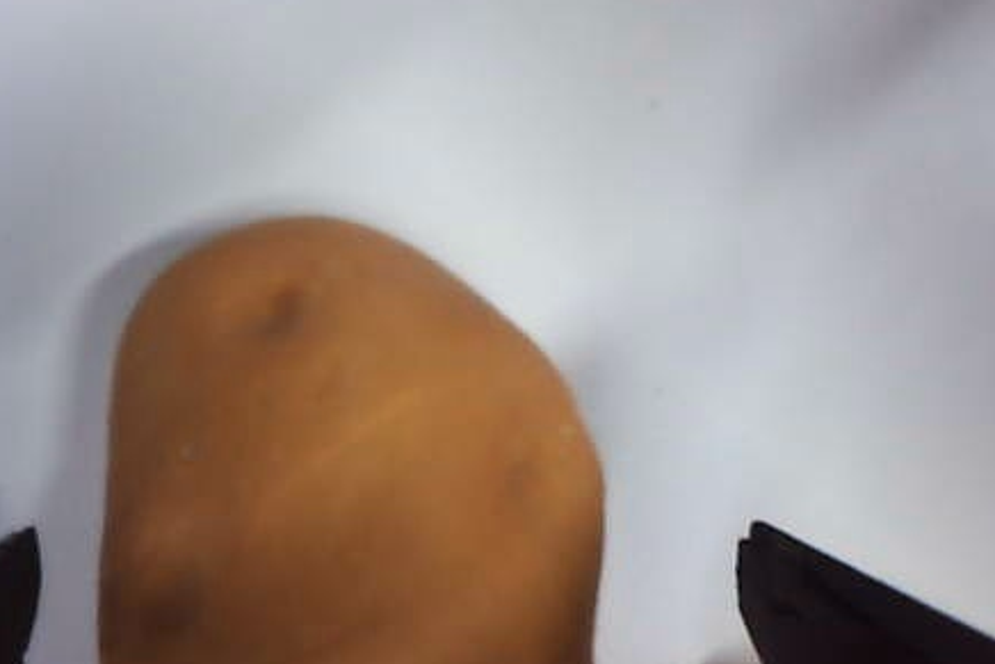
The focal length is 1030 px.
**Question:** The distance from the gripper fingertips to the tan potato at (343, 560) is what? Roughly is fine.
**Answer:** roughly 0.02 m

